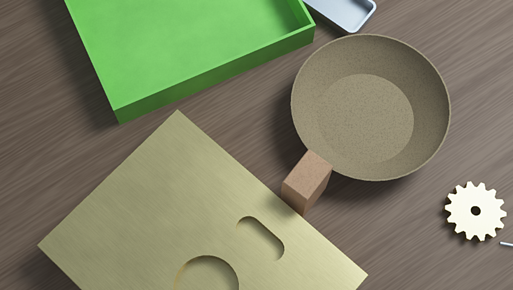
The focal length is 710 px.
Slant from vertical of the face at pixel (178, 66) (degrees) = 90
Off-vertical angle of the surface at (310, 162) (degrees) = 90
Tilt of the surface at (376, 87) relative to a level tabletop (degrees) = 0
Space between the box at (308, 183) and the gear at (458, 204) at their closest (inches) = 4.1
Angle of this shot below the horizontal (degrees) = 70
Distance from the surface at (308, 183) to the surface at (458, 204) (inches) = 5.7
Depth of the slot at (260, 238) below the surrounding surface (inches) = 0.4
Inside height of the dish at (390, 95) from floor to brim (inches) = 1.2
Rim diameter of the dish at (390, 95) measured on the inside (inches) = 5.4
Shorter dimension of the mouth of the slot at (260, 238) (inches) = 0.8
